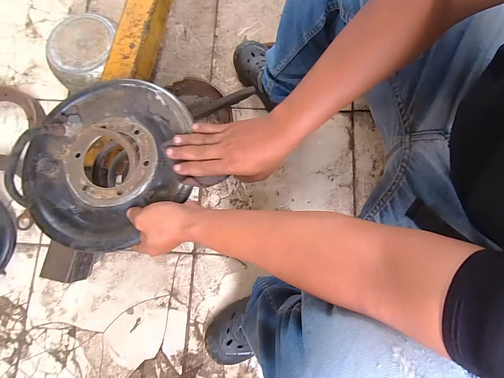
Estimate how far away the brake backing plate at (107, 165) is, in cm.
39.9
